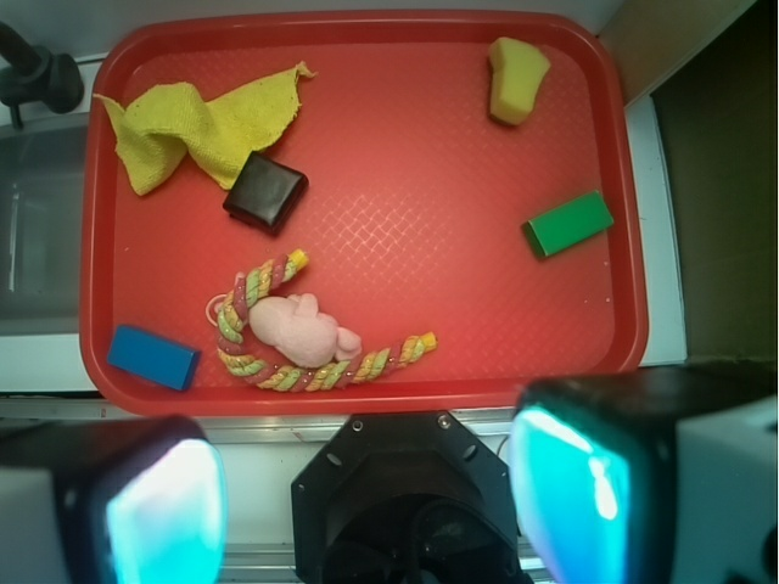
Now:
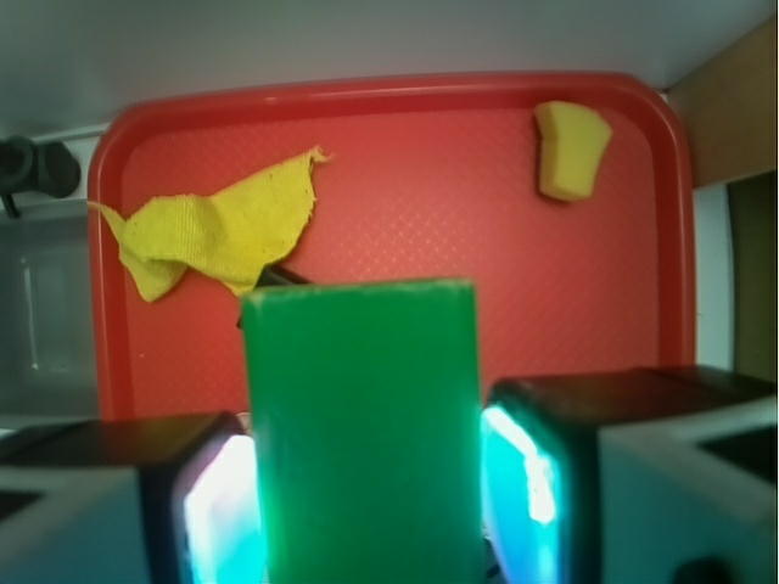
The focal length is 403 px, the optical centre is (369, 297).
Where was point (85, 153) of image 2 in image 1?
[91, 74]
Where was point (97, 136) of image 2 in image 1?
[103, 59]
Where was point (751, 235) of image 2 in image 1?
[679, 145]
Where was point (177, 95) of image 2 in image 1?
[181, 20]
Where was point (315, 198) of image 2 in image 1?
[300, 104]
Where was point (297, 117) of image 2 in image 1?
[285, 43]
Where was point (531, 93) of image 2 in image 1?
[483, 28]
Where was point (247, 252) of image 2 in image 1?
[236, 145]
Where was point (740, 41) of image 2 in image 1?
out of view
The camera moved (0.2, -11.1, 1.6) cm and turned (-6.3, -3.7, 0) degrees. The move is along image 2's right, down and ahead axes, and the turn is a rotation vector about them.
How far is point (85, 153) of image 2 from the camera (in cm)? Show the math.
Match in image 1: (91, 74)
Lens distortion: too large to triangulate
Depth by eye ≈ 28.6 cm
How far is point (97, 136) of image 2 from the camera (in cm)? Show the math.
Match in image 1: (103, 59)
Lens distortion: too large to triangulate
Depth by eye ≈ 28.7 cm
